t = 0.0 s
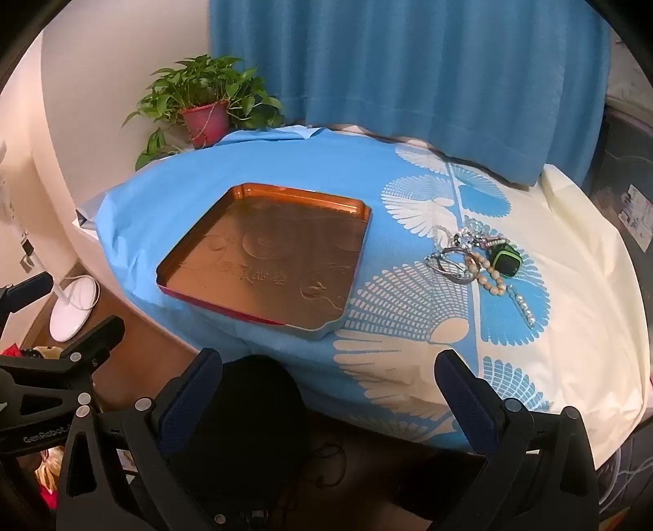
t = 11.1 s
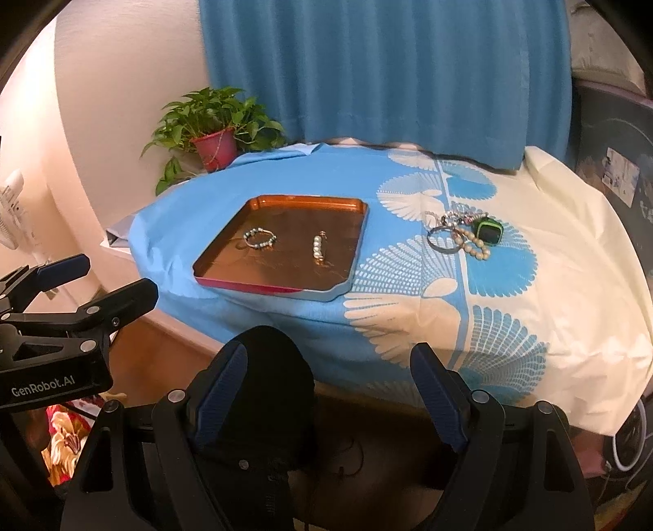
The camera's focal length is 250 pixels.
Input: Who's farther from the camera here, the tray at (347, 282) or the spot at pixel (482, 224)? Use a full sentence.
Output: Between the tray at (347, 282) and the spot at pixel (482, 224), the more distant from the lens is the spot at pixel (482, 224).
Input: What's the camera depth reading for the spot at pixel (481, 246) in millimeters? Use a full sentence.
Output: From where the picture was taken, the spot at pixel (481, 246) is about 354 mm away.
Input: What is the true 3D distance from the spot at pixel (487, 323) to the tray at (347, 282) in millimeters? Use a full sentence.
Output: The real-world distance between the spot at pixel (487, 323) and the tray at (347, 282) is approximately 181 mm.
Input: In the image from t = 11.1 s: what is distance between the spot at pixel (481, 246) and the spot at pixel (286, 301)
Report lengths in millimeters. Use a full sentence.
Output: The vector from the spot at pixel (481, 246) to the spot at pixel (286, 301) has a length of 316 mm.
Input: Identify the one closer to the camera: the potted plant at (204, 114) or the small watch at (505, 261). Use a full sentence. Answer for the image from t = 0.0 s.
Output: Of the potted plant at (204, 114) and the small watch at (505, 261), the lower depth value goes to the small watch.
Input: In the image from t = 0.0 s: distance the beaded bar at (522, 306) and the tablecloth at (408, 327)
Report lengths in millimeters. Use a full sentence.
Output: The Euclidean distance from the beaded bar at (522, 306) to the tablecloth at (408, 327) measures 185 mm.
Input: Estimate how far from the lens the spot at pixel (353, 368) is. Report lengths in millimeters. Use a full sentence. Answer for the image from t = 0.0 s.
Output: The spot at pixel (353, 368) has a depth from the camera of 235 mm.
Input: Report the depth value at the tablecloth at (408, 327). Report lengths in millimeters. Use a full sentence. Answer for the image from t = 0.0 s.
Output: Along the camera's viewing axis, the tablecloth at (408, 327) is 250 mm out.
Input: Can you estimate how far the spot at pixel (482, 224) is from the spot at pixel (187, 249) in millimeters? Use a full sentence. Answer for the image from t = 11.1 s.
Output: The vector from the spot at pixel (187, 249) to the spot at pixel (482, 224) has a length of 515 mm.
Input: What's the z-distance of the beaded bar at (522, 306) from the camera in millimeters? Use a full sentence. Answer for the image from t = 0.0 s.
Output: From the lens, the beaded bar at (522, 306) is about 268 mm away.
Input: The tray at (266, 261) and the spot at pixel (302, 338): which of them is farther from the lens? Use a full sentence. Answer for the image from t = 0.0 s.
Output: Of the tray at (266, 261) and the spot at pixel (302, 338), the one sitting further away is the tray at (266, 261).
